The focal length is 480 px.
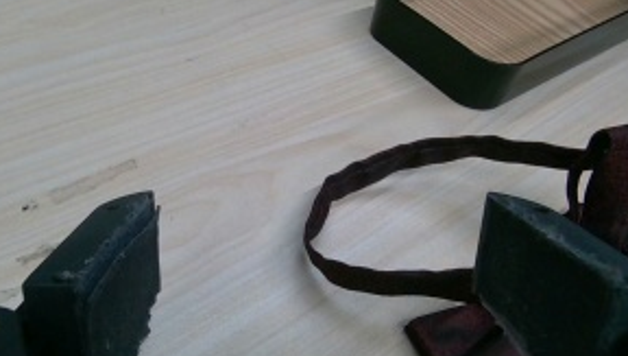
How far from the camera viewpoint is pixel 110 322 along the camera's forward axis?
0.072 meters

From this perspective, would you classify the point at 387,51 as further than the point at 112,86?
Yes

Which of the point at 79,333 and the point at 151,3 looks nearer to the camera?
the point at 79,333

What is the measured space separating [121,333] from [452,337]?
12.4 centimetres

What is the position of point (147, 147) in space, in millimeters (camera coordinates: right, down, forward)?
(-77, -14, 214)

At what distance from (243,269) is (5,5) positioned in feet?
0.743

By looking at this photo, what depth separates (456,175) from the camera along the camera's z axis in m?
0.230

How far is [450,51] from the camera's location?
255 mm

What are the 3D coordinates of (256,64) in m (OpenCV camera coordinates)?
(-0.033, -0.063, 0.264)

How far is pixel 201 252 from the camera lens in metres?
0.183

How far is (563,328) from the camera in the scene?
7.7 cm

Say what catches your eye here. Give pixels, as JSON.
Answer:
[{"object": "dark bow tie", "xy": [459, 346]}]

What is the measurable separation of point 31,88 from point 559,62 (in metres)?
0.286

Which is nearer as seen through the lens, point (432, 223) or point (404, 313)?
point (404, 313)

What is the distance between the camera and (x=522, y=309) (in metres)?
0.087

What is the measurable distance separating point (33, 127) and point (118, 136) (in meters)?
0.040

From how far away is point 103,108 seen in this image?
0.741 ft

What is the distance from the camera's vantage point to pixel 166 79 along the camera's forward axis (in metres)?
0.246
